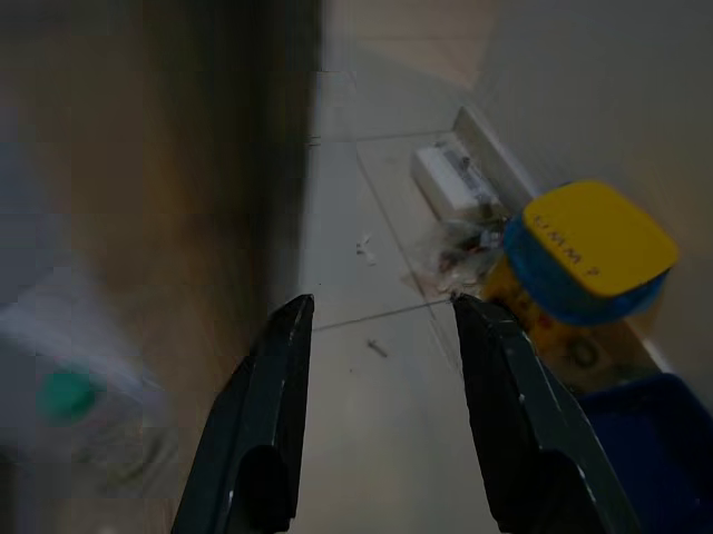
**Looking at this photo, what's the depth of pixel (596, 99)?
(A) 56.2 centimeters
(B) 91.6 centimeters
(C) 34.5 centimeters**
B

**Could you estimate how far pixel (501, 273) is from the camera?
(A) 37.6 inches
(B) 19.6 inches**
A

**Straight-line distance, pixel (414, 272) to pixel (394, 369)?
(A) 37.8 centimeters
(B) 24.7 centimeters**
B

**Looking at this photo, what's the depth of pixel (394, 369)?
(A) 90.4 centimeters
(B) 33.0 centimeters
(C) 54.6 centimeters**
A

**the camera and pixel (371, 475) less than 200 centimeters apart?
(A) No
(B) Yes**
B

